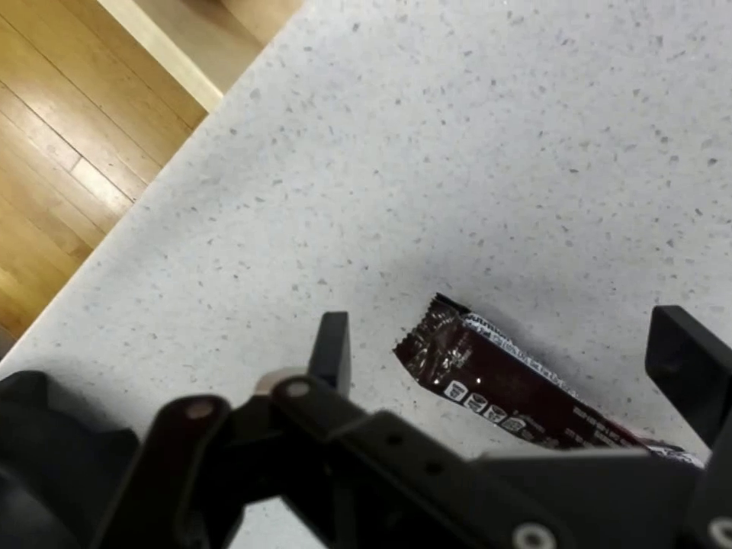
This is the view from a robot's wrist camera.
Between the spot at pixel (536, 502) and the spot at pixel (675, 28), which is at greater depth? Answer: The spot at pixel (675, 28)
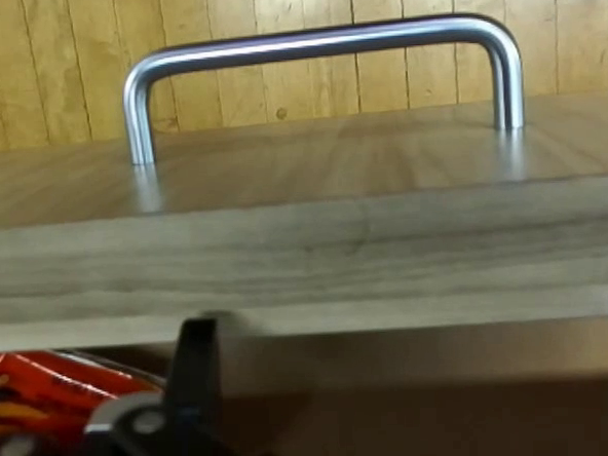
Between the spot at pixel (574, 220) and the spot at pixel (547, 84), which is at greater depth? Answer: The spot at pixel (547, 84)
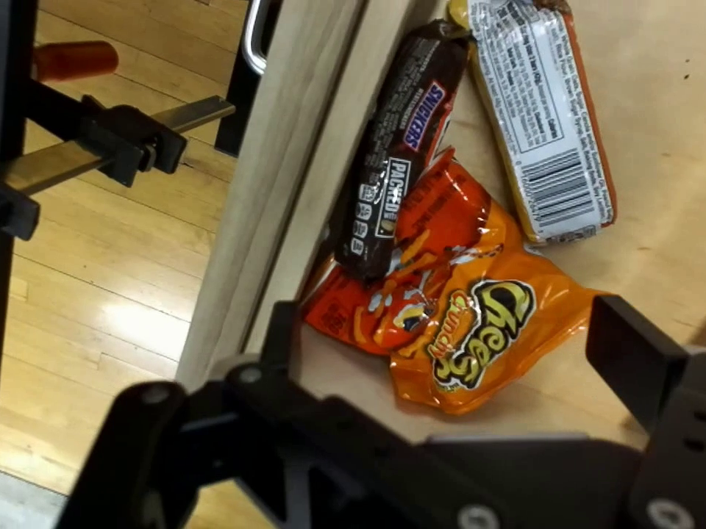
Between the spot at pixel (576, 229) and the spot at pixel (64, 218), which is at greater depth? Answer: The spot at pixel (64, 218)
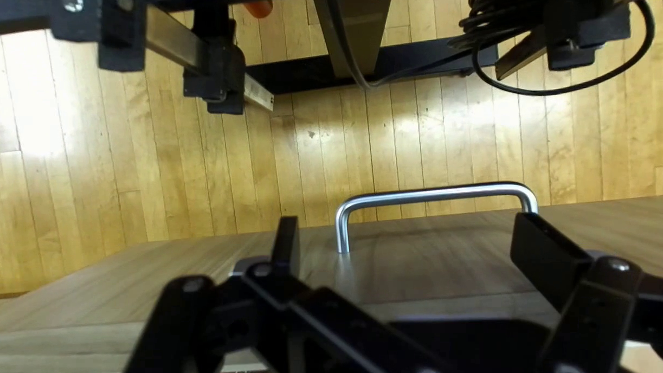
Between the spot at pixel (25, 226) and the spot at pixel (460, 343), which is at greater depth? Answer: The spot at pixel (25, 226)
